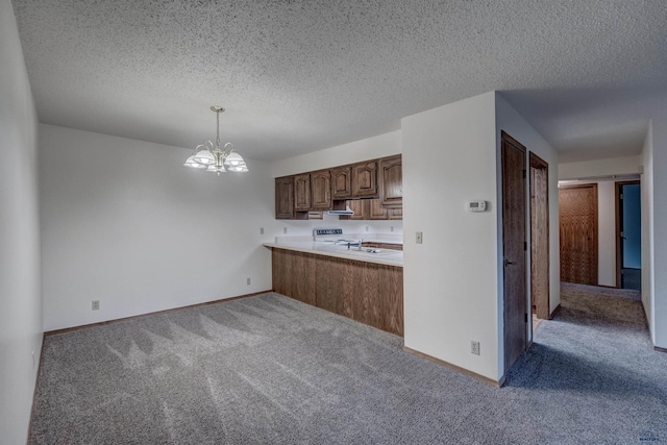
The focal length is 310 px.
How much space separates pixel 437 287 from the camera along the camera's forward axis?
2.81 metres

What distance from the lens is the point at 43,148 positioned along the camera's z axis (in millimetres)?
3395

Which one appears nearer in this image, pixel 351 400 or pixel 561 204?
pixel 351 400

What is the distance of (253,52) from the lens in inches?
75.0

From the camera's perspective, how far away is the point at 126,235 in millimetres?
3979

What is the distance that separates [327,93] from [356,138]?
1441 millimetres

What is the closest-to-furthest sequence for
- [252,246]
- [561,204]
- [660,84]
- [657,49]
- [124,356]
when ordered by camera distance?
[657,49]
[660,84]
[124,356]
[252,246]
[561,204]

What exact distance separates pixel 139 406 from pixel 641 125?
211 inches

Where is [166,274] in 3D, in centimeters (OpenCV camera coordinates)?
(-234, 73, 431)

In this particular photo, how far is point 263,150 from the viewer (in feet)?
15.3

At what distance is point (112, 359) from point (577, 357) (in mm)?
4390

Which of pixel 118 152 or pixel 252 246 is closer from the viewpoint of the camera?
pixel 118 152

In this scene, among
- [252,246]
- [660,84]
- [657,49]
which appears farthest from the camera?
[252,246]

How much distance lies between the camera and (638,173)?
15.6 feet

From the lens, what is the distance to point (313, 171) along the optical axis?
480cm

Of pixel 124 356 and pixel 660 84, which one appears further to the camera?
pixel 124 356

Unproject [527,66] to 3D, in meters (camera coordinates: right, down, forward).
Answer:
(1.30, -1.05, 2.06)

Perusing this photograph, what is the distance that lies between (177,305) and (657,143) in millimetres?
5933

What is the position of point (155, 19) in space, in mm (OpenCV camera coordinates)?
(-924, -1056, 1600)

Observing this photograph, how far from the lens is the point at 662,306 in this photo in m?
3.03

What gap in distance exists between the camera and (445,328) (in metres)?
2.76

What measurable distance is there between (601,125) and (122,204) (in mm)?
5681

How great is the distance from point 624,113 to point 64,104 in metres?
5.22
